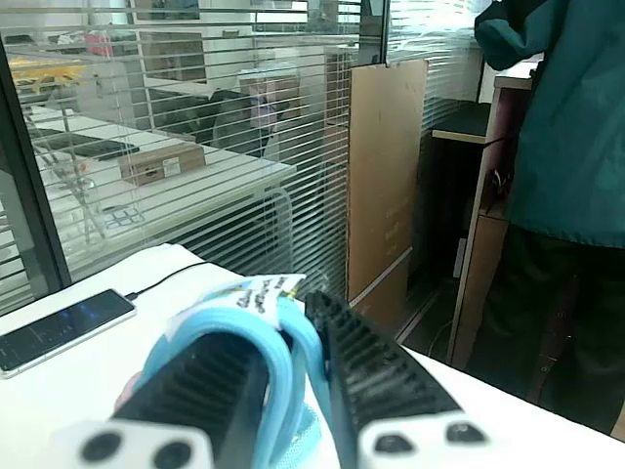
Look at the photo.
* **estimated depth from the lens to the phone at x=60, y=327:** 569 mm
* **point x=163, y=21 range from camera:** 735 mm
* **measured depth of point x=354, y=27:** 1125 mm
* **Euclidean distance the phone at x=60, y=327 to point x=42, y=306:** 69 mm
